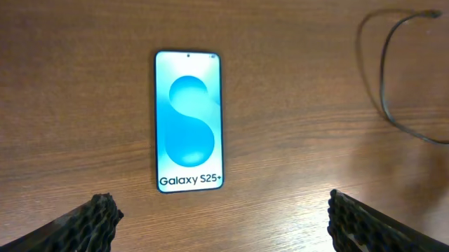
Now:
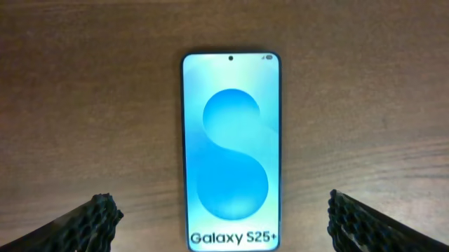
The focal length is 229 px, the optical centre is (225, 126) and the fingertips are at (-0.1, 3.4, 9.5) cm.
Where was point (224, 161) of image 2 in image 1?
[184, 125]
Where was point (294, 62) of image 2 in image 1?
[229, 62]
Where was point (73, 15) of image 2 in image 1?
[74, 19]
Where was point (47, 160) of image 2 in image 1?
[44, 125]
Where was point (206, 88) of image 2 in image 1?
[172, 74]
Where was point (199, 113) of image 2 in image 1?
[167, 91]
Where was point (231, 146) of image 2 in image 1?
[189, 114]
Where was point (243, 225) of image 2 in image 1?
[197, 170]
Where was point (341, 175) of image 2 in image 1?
[263, 136]
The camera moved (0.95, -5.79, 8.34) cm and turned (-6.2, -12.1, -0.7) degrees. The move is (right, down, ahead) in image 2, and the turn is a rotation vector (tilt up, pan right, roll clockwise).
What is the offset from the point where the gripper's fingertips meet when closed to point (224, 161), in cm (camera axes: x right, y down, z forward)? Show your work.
Same point in image 1: (184, 125)
Lens distortion: small
Corrected for the turn = (184, 125) rotated by (6.2, 12.1, 0.7) degrees = (233, 100)
Disparity in y = 100 - 161 = -61 px
Pixels from centre = 100 - 126 = -26 px
Depth = (focal length · move down - pixels from centre · move ahead) / disparity = (229 · (-5.79) - (-26) · 8.34) / (-61) = (-1325.91 - (-216.84)) / (-61) = -1109.07 / (-61) = 18.2 cm
Right of the camera = (x - centre x) · depth / focal length = (224 - 225) · 18.2 / 229 = -0.1 cm
Down from the camera = (y - centre y) · depth / focal length = (161 - 126) · 18.2 / 229 = 2.8 cm
Offset = (right, down, depth) - fingertips = (-0.1, 2.8, 18.2) - (-0.1, 3.4, 9.5) = (0.0, -0.6, 8.7) cm
Between the fingers? no
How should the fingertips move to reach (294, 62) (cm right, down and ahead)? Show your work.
Same point in image 1: (229, 62)
Lens distortion: small
Corrected for the turn = (229, 62) rotated by (6.2, 12.1, 0.7) degrees = (280, 32)
Disparity in y = 32 - 62 = -30 px
Pixels from centre = 32 - 126 = -94 px
Depth = (focal length · move down - pixels from centre · move ahead) / disparity = (229 · (-5.79) - (-94) · 8.34) / (-30) = (-1325.91 - (-783.96)) / (-30) = -541.95 / (-30) = 18.1 cm
Right of the camera = (x - centre x) · depth / focal length = (294 - 225) · 18.1 / 229 = 5.5 cm
Down from the camera = (y - centre y) · depth / focal length = (62 - 126) · 18.1 / 229 = -5.1 cm
Offset = (right, down, depth) - fingertips = (5.5, -5.1, 18.1) - (-0.1, 3.4, 9.5) = (5.6, -8.5, 8.6) cm
Between the fingers? no
